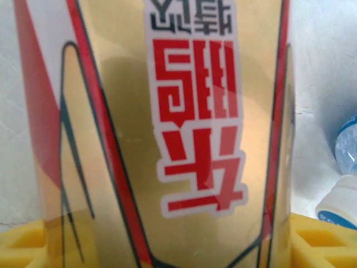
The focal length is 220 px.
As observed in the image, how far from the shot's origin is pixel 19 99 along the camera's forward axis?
0.09 meters

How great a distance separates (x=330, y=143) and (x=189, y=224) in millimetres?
122

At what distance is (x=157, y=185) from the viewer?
0.05 metres

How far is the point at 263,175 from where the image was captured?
2.10 inches

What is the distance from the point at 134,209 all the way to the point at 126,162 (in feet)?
0.03

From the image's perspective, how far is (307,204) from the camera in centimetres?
12.5

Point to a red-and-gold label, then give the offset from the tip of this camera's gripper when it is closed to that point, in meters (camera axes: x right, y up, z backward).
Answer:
(168, 112), offset (-0.002, 0.040, 0.047)

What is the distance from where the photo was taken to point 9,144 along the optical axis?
0.282 feet

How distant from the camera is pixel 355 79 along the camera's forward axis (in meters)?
0.14

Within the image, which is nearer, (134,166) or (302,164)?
(134,166)

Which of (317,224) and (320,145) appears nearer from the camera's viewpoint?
(317,224)

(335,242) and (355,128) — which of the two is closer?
(335,242)

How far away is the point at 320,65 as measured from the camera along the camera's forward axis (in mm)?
129

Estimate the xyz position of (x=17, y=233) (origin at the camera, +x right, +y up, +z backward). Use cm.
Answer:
(-4.8, -3.0, -6.6)

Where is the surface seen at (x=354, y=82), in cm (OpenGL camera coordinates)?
(11.2, 3.2, -13.6)

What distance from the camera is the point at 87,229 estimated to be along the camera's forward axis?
0.05 metres

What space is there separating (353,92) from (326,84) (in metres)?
0.02

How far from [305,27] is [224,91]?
113 millimetres
